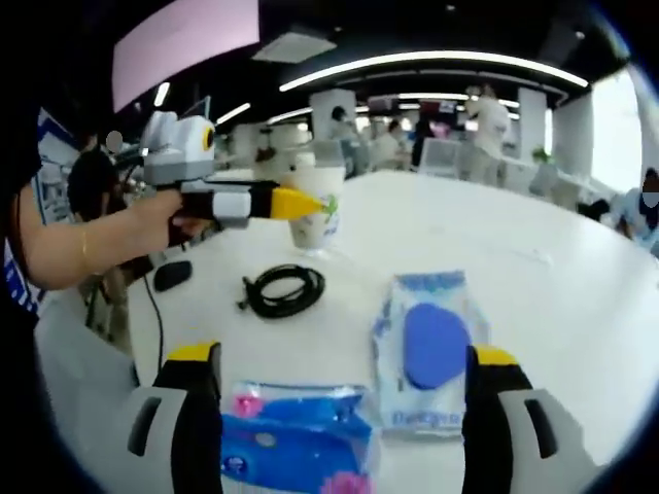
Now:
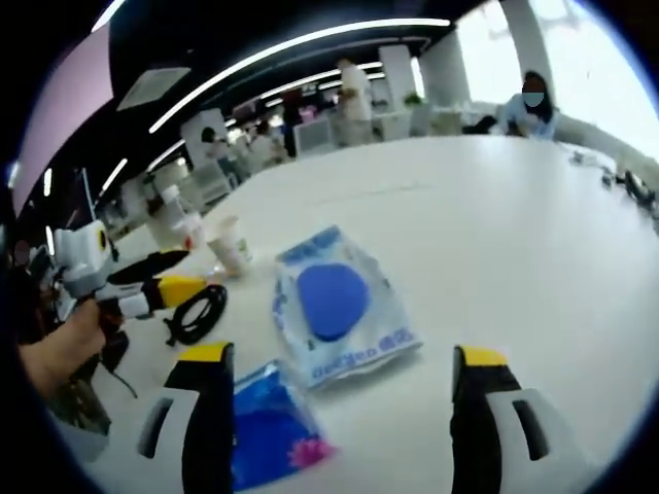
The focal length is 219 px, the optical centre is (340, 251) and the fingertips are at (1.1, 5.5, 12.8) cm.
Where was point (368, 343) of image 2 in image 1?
[454, 407]
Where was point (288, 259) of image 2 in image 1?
[406, 284]
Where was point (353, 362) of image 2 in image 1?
[436, 422]
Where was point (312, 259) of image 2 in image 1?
[429, 296]
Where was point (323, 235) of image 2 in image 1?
[448, 275]
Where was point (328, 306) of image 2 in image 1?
[430, 352]
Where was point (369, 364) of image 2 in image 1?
[450, 430]
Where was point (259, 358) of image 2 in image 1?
[340, 375]
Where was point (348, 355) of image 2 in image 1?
[433, 413]
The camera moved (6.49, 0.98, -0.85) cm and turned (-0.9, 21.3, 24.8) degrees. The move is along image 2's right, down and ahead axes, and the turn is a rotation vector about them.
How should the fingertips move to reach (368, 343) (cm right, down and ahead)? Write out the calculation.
In image 1: (454, 407)
Lens distortion: too large to triangulate
Depth: about 17.5 cm
Right of the camera: about 2.4 cm
Down from the camera: about 7.9 cm
Offset = (right, down, depth) - fingertips = (2.4, 7.9, 17.5) - (1.1, 5.5, 12.8) = (1.3, 2.4, 4.7) cm
Is that point where the fingertips would close? no
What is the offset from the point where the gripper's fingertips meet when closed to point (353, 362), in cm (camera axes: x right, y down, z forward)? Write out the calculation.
In image 1: (436, 422)
Lens distortion: too large to triangulate
Depth: about 15.7 cm
Right of the camera: about 1.1 cm
Down from the camera: about 8.8 cm
Offset = (right, down, depth) - fingertips = (1.1, 8.8, 15.7) - (1.1, 5.5, 12.8) = (0.0, 3.3, 2.9) cm
Is that point where the fingertips would close? no
